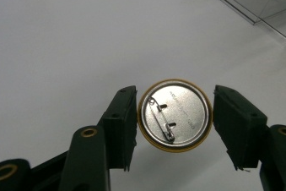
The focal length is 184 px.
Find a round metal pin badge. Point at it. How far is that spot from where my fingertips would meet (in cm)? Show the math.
Where the fingertips would meet: at (171, 101), depth ≈ 11.4 cm
Round metal pin badge: at (174, 115), depth ≈ 9.0 cm
Ahead = object depth - fingertip depth = 9.0 - 11.4 = -2.4 cm
Right of the fingertips ≈ -0.1 cm
Down from the fingertips ≈ 0.5 cm
Total distance = √(ahead² + right² + down²) = √((-2.4)² + (-0.1)² + 0.5²) = 2.5 cm
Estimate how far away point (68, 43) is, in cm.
22.1
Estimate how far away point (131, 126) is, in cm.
8.2
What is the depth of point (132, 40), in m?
0.231
